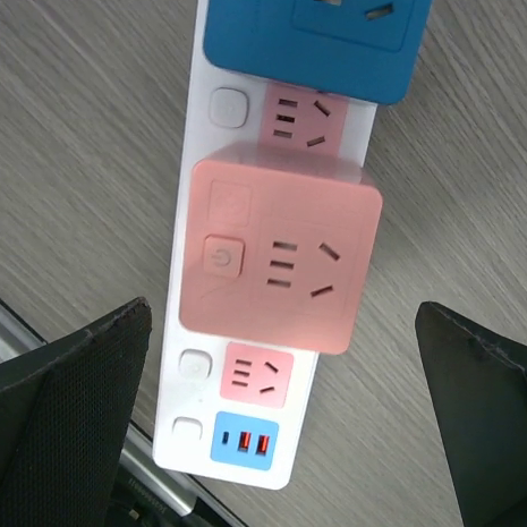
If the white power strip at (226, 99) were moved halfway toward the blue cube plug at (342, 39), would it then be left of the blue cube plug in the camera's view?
yes

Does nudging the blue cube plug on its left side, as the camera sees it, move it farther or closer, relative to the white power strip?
farther

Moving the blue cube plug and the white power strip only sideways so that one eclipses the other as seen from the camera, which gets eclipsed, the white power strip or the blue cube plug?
the white power strip

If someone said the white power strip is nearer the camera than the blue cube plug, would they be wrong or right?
wrong

